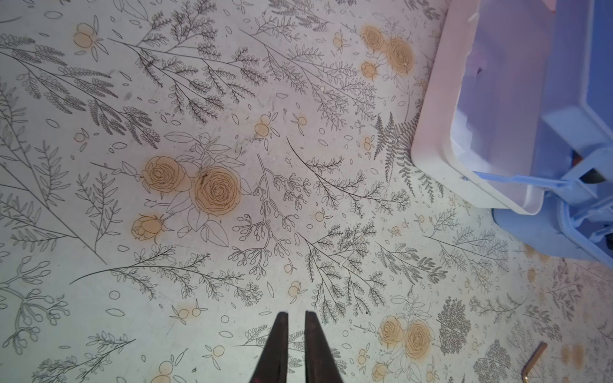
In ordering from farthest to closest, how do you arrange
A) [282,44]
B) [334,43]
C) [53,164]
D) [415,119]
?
[415,119] → [334,43] → [282,44] → [53,164]

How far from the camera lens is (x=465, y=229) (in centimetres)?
27.9

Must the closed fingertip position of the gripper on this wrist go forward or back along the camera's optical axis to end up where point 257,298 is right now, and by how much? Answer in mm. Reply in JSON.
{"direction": "forward", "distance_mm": 90}

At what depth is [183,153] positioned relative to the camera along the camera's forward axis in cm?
17.4

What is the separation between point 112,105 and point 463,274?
396mm

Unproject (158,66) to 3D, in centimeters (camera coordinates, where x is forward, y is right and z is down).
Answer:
(17.3, -11.2, -10.1)

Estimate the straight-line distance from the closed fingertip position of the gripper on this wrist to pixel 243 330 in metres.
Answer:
0.108

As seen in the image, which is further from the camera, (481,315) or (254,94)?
(481,315)

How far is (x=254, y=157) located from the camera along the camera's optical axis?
19.3cm

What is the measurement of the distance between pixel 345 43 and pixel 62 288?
0.318m

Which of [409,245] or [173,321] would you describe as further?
[409,245]

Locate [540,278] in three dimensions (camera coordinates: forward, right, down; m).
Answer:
(0.325, 0.371, 0.111)

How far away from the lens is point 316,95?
220 mm

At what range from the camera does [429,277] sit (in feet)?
0.824

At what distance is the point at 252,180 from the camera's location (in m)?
0.191

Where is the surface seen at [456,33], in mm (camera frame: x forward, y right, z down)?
(257, 191, -187)

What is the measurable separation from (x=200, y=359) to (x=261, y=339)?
1.86 inches

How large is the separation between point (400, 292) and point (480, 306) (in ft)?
0.446

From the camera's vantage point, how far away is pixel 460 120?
29.1 centimetres

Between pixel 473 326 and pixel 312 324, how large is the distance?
305 millimetres

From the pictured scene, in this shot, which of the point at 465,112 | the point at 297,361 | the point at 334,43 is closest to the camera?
the point at 297,361

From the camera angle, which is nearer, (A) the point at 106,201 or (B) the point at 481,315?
(A) the point at 106,201

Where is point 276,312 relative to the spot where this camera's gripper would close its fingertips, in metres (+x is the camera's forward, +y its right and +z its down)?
(0.095, -0.017, 0.042)

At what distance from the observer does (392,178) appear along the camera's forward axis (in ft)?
0.802

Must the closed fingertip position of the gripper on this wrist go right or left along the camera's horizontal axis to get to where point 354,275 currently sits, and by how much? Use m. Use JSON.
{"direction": "right", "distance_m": 0.058}

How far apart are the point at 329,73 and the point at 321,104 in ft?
0.117

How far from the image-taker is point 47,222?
0.143 m
